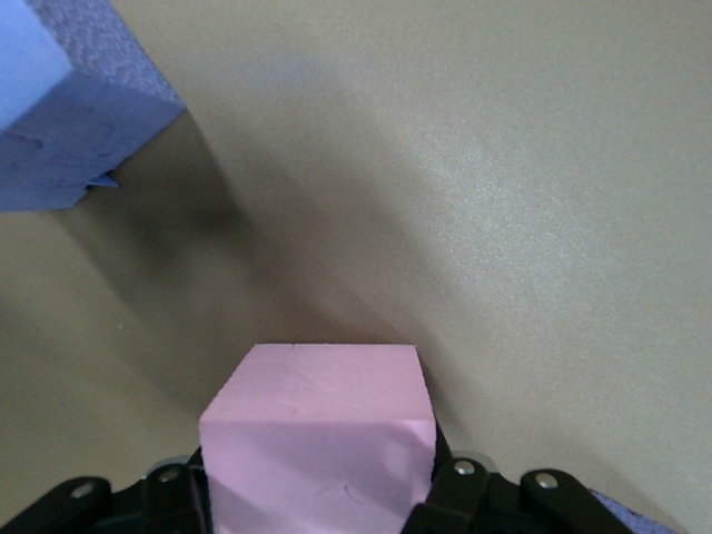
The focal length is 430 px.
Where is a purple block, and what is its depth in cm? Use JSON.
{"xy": [85, 99], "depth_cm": 11.3}
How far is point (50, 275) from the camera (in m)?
0.169
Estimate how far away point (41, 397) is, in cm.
17.9
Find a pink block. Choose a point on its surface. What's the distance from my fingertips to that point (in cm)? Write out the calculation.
Where the fingertips would meet: pixel (330, 425), depth ~ 16.4 cm
Pink block: pixel (317, 434), depth ~ 10.7 cm
Ahead = object depth - fingertip depth = 10.7 - 16.4 = -5.7 cm
Right of the fingertips ~ 0.1 cm
Down from the fingertips ~ -1.8 cm
Total distance = sqrt(ahead**2 + right**2 + down**2) = sqrt((-5.7)**2 + 0.1**2 + (-1.8)**2) = 6.0 cm
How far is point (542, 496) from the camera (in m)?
0.099
